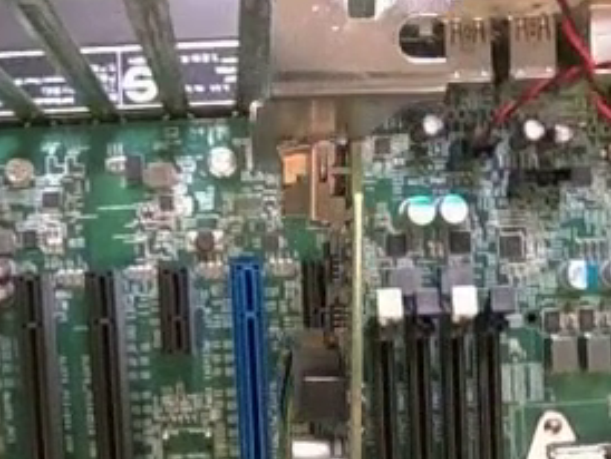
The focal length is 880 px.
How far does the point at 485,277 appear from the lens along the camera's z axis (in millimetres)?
262

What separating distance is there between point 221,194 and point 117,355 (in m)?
0.06

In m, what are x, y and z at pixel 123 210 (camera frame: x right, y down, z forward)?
(-0.053, -0.005, 0.254)

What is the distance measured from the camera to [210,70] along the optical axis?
0.21 metres

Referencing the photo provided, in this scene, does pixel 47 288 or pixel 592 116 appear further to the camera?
pixel 592 116

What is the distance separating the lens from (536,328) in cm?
26.2

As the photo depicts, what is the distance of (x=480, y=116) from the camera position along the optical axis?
0.26 metres

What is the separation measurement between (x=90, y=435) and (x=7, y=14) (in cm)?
13.1

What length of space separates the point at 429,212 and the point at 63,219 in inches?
4.11

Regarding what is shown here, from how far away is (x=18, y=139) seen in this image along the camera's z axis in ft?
0.83

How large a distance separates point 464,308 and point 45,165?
0.13m

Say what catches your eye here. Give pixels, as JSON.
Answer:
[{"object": "gpu", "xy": [348, 444]}]

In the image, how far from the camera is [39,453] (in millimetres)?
237

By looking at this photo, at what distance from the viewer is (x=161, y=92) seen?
0.23 meters

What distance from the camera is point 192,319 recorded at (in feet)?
0.83

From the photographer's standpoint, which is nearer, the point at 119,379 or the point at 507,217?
the point at 119,379

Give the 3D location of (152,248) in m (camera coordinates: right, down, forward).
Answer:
(-0.044, 0.006, 0.254)
